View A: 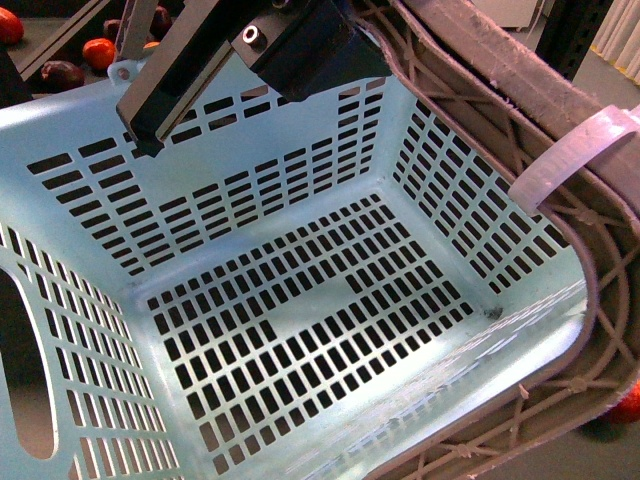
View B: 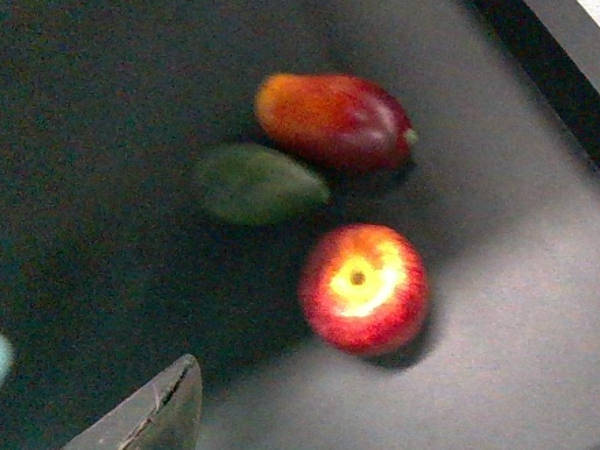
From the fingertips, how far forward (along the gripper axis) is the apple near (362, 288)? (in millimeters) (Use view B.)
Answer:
183mm
